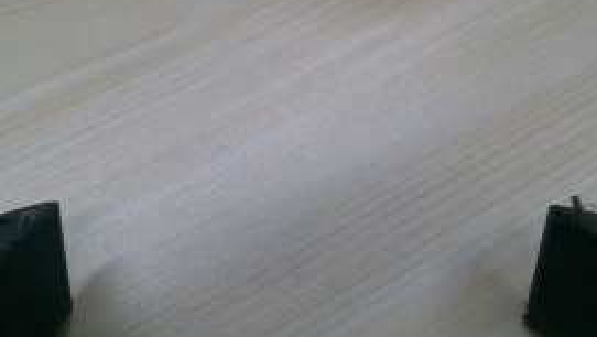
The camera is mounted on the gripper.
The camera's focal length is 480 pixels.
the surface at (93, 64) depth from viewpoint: 124 mm
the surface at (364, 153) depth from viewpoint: 116 mm
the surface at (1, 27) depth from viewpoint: 128 mm
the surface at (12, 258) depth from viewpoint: 65 mm
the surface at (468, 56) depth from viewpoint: 133 mm
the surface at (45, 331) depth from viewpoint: 74 mm
